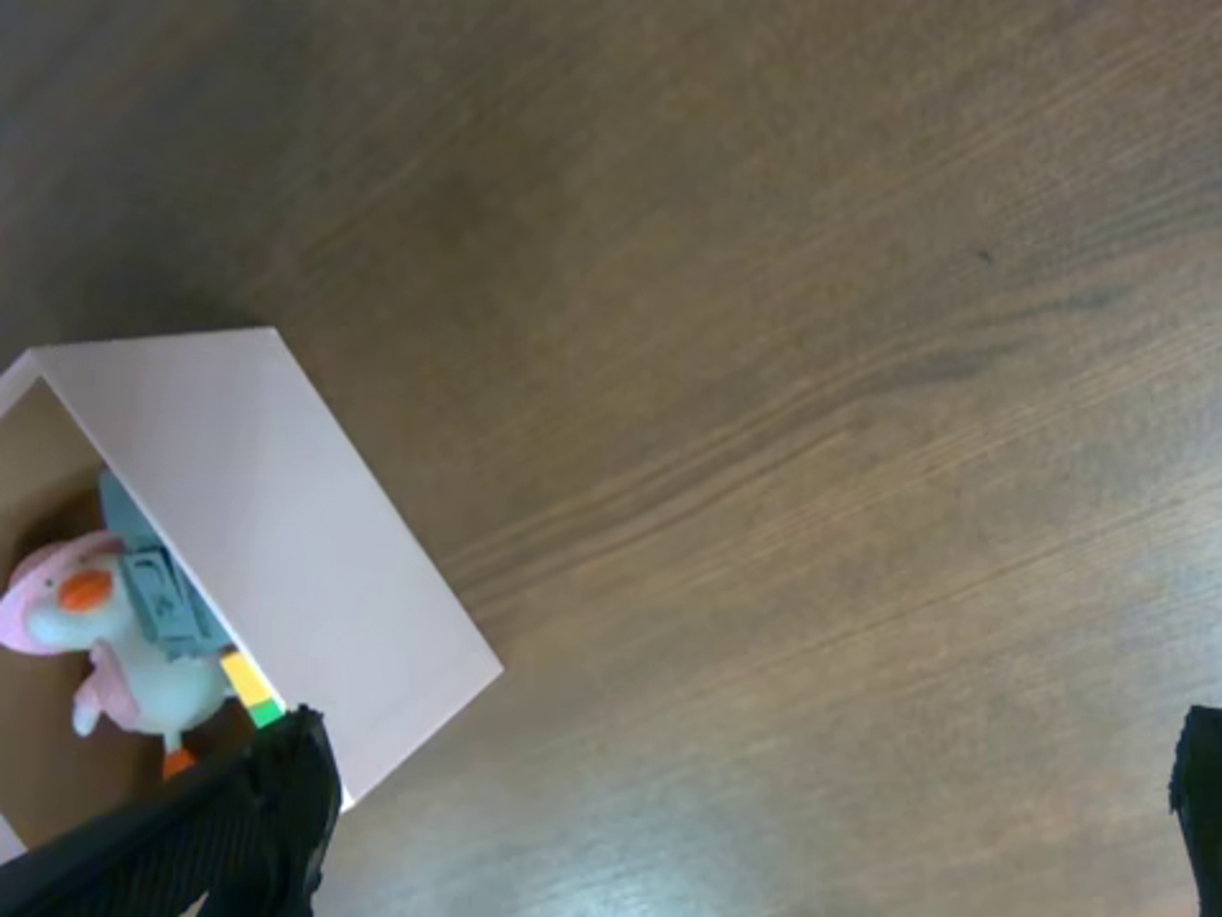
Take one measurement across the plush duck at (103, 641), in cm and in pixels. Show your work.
True span ≈ 10.5 cm
Endpoints: (28, 555), (182, 732)
Apparent span = √((182 - 28)² + (732 - 555)²) = 235 px
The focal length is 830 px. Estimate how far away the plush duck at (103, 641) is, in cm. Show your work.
Depth = focal length × true span / apparent span = 830 × 10.5 / 235 = 37.1 cm
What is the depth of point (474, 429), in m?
0.352
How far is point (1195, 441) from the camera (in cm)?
28.5
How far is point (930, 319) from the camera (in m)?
0.298
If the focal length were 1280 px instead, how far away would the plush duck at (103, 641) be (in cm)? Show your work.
Depth = focal length × true span / apparent span = 1280 × 10.5 / 235 = 57.2 cm
